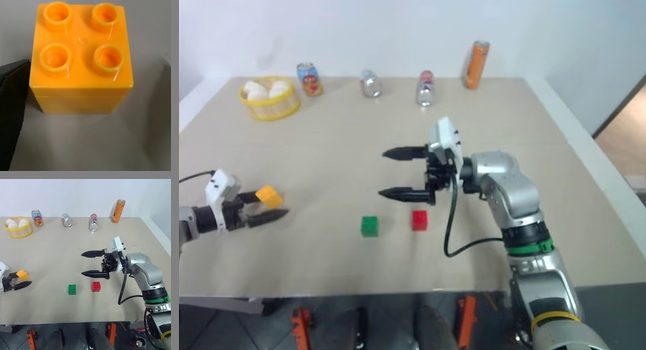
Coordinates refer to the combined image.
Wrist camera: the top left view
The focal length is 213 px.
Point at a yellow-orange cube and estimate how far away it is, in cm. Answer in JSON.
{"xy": [82, 57], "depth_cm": 7.5}
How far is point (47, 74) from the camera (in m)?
0.07
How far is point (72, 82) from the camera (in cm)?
7.2
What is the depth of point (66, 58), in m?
0.07
